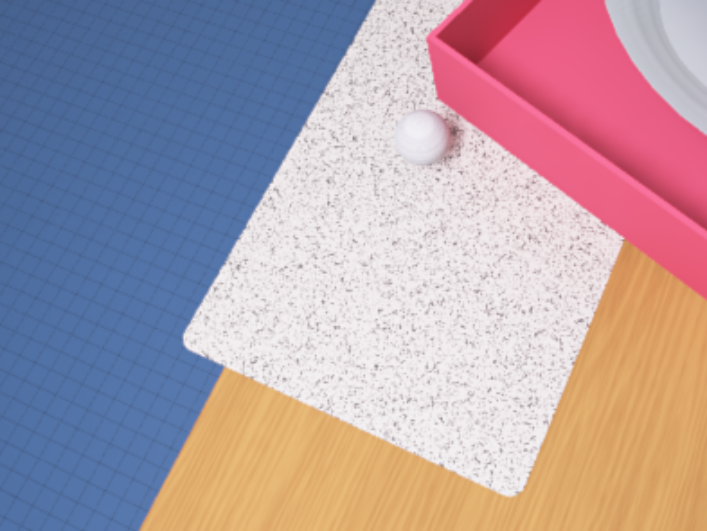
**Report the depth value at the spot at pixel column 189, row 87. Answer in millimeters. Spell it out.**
one thousand five hundred twenty-six millimetres

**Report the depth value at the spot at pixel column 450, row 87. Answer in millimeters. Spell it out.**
five hundred thirty-nine millimetres

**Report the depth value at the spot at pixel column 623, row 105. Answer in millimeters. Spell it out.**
five hundred forty millimetres

